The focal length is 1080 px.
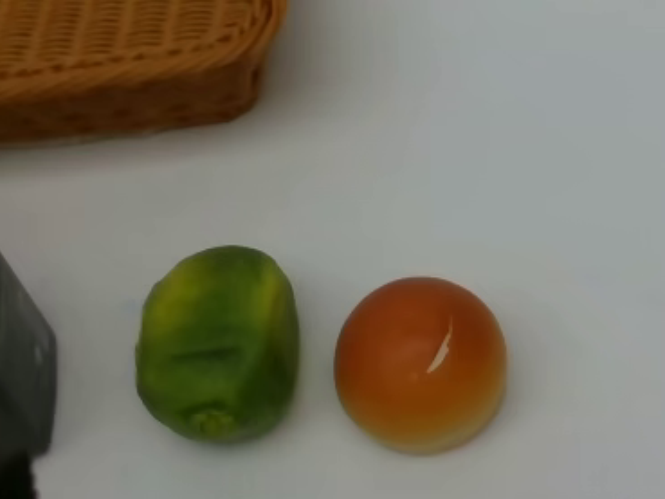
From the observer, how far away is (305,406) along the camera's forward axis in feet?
1.438

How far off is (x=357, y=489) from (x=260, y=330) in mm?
71

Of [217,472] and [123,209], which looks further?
[123,209]

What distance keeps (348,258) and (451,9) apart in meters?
0.179

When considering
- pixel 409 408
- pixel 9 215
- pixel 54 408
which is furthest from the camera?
pixel 9 215

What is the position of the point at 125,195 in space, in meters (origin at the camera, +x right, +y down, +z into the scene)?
(-0.099, -0.026, 0.533)

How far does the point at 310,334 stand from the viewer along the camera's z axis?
0.461 m

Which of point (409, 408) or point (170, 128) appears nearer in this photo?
point (409, 408)

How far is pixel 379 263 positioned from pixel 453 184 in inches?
2.22

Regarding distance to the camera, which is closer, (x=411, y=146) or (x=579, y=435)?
(x=579, y=435)

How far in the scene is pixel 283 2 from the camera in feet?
1.685

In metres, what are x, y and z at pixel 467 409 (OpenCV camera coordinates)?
(0.048, 0.058, 0.389)

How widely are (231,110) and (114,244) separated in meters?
0.090

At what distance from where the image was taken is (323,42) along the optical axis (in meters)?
0.586

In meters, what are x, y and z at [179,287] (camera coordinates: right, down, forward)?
(-0.057, 0.014, 0.412)

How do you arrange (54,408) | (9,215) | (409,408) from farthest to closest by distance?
(9,215)
(54,408)
(409,408)

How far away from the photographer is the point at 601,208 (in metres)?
0.479

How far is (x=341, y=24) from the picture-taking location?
0.593 m

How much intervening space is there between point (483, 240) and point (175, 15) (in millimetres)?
243

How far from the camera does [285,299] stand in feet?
1.382

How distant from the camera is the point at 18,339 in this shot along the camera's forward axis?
0.423 metres

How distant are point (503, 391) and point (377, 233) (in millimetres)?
115

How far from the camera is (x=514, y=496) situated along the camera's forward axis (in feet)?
1.304
